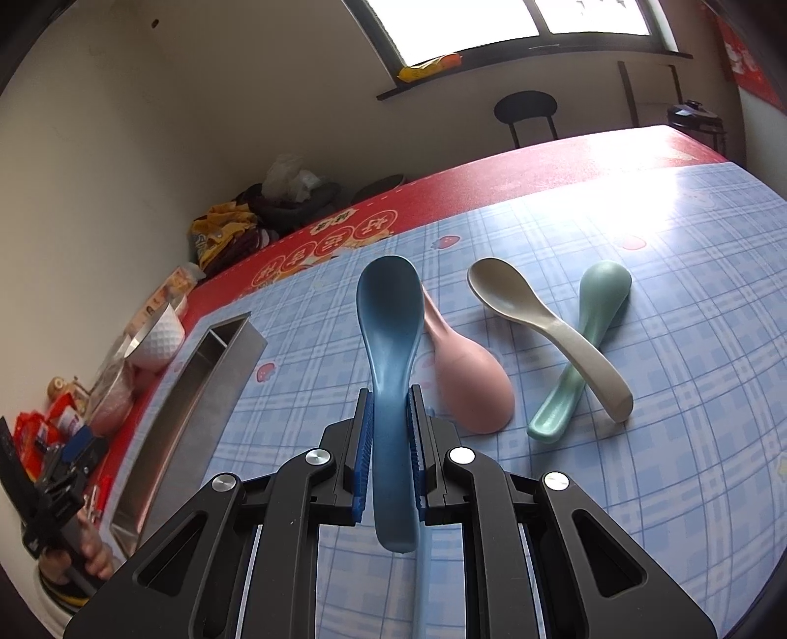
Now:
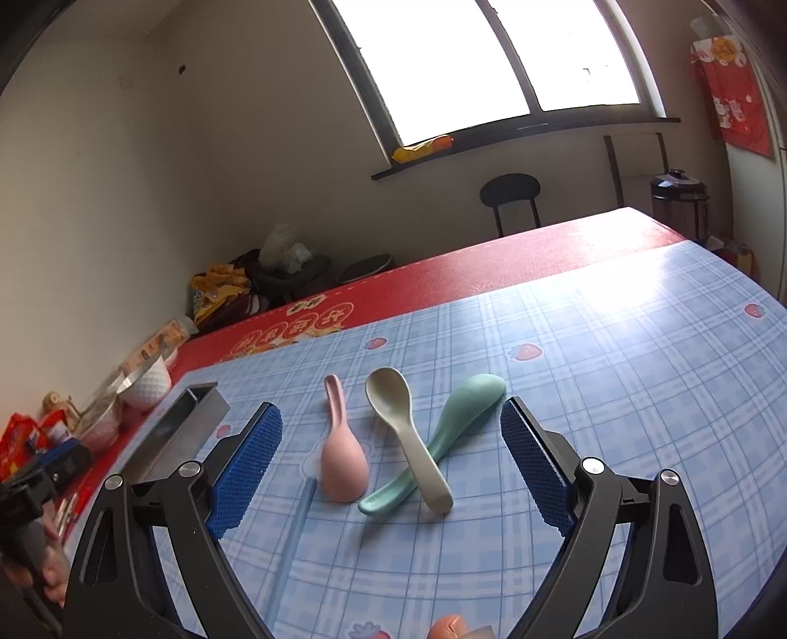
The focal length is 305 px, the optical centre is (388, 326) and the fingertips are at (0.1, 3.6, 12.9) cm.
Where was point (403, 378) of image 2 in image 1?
[515, 269]
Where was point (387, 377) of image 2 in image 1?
[492, 270]
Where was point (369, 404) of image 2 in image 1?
[478, 304]
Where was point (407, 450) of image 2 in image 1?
[568, 348]
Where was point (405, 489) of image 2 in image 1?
[573, 399]
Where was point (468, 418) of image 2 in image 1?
[613, 306]
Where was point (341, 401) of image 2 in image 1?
[433, 307]
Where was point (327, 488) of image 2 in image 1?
[460, 418]
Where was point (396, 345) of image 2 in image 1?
[475, 240]
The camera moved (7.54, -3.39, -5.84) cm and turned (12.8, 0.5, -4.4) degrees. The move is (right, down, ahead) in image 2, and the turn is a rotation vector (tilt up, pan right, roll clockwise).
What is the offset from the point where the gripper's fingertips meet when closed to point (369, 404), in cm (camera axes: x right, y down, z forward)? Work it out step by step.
Same point in image 1: (478, 304)
Lens distortion: small
Without the rotation = (478, 304) rotated by (-12.8, -0.5, 4.4) degrees = (475, 379)
Parallax in x = 475 - 369 = 106 px
Pixels from centre = 475 - 388 = 87 px
Depth = (focal length * move right - pixels from centre * move ahead) / parallax = (305 * 7.54 - 87 * (-5.84)) / 106 = (2299.7 - (-508.08)) / 106 = 2807.78 / 106 = 26.5 cm
Right of the camera = (x - centre x) * depth / focal length = (369 - 388) * 26.5 / 305 = -1.7 cm
Down from the camera = (y - centre y) * depth / focal length = (404 - 326) * 26.5 / 305 = 6.8 cm
From the fingertips = (right, down, depth) - fingertips = (-1.7, 6.8, 26.5) - (0.1, 3.6, 12.9) = (-1.8, 3.2, 13.6) cm
If I closed now, would that point be between the fingertips? no
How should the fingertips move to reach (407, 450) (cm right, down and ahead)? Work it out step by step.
Same point in image 1: (568, 348)
Lens distortion: too large to triangulate
Estimated depth ~ 18.7 cm
Right of the camera ~ 1.3 cm
Down from the camera ~ 8.1 cm
From the fingertips = (right, down, depth) - fingertips = (1.3, 8.1, 18.7) - (0.1, 3.6, 12.9) = (1.2, 4.5, 5.8) cm
If I closed now, would that point be between the fingertips? no
